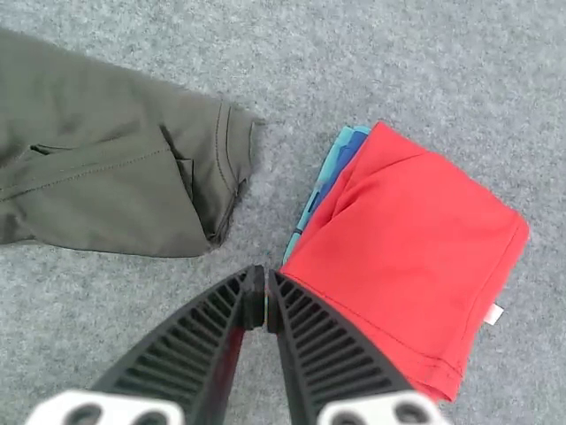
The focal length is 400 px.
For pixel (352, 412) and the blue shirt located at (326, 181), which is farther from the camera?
The blue shirt located at (326, 181)
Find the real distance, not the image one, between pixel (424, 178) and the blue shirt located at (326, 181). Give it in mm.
74 mm
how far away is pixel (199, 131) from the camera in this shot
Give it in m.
0.315 m
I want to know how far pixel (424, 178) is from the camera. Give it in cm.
29.4 cm
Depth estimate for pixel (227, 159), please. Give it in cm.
32.0 cm
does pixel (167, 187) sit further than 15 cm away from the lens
Yep
